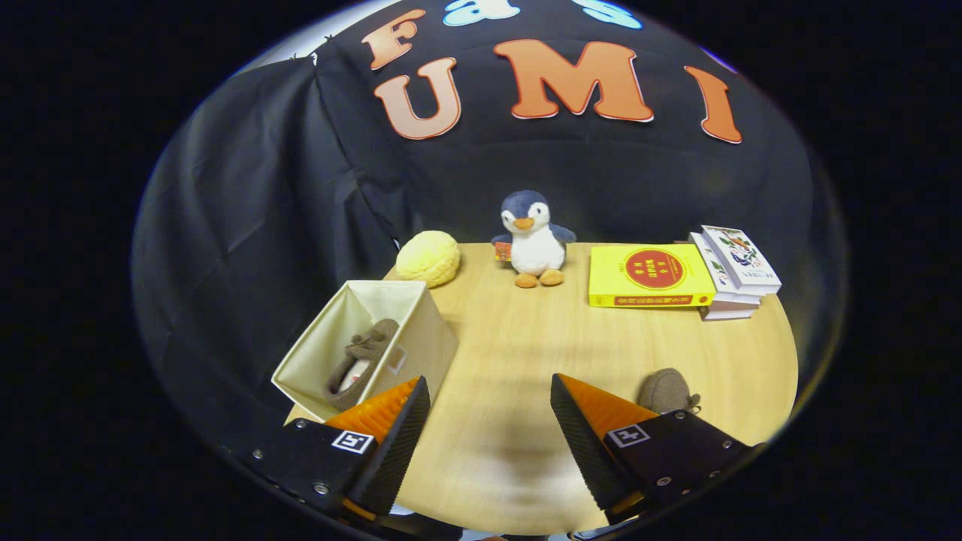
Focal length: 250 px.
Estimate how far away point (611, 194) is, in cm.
56.5
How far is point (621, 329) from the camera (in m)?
0.387
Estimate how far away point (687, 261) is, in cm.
38.8
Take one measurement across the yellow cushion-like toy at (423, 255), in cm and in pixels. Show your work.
Actual span ≈ 14.5 cm
Edge pixels: (400, 249), (458, 266)
Span in the image = √((458 − 400)² + (266 − 249)²) = 60 px
